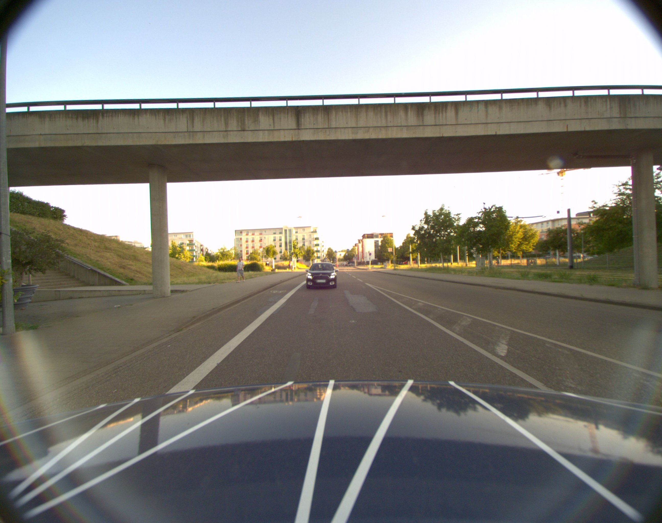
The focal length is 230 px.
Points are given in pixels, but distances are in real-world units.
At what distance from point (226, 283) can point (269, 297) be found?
7362mm

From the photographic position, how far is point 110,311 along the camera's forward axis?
7.73m

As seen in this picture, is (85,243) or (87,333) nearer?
(87,333)

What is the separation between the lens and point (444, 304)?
27.9 ft

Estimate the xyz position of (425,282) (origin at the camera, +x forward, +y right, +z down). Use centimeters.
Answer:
(1667, 666, 134)

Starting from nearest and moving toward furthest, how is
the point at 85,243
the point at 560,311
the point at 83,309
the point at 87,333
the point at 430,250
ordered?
the point at 87,333 < the point at 560,311 < the point at 83,309 < the point at 85,243 < the point at 430,250

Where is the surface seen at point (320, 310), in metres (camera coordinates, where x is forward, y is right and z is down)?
(7.94, -0.41, 1.57)

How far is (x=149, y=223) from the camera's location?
9.52 m

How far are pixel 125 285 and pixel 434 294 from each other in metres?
18.0

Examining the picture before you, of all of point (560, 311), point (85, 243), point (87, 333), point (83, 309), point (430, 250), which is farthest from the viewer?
point (430, 250)

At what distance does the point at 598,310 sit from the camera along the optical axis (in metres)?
7.28

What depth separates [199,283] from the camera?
53.3ft

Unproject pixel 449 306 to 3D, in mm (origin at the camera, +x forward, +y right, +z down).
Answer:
(8104, 4096, 1472)

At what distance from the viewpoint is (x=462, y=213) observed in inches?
1068

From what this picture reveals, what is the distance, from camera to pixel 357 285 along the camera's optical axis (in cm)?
1559

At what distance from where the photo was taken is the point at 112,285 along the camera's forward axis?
1441cm

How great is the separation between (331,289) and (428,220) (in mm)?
20036

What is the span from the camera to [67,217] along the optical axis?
68.2 ft

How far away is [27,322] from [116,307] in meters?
2.11

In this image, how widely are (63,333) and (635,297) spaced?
17836mm

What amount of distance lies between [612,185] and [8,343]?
39297 millimetres

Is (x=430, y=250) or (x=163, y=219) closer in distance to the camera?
(x=163, y=219)
